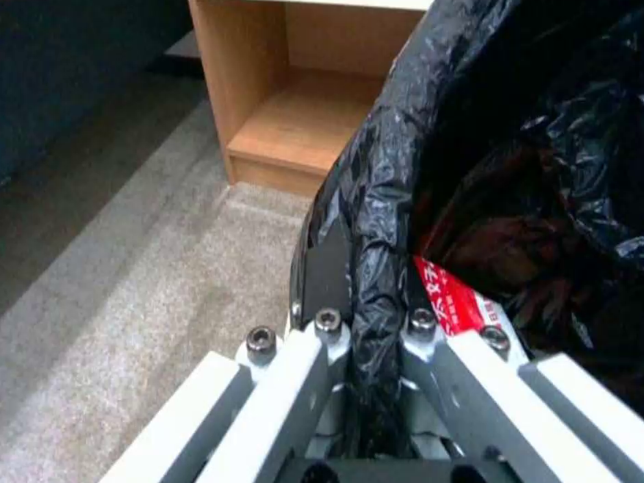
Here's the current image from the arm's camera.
Q1. Estimate the distance between the camera and the point at (x=593, y=29).
A: 0.152 m B: 0.275 m
A1. A

Q2. Checking: how far is the point at (x=109, y=260) from my camera right now?
A: 0.318 m B: 1.098 m C: 0.591 m
A2. C

Q3. Estimate, in the real 3D scene, the distance from the point at (x=211, y=15) to the point at (x=301, y=148).
A: 0.223 m B: 0.059 m C: 0.115 m
A3. A

Q4. how about the point at (x=211, y=15), is it farther than 0.3 m from the camera
A: No B: Yes
A4. B

Q5. How far does the camera sit from the point at (x=139, y=95)?
A: 1.436 m B: 0.952 m
A5. B

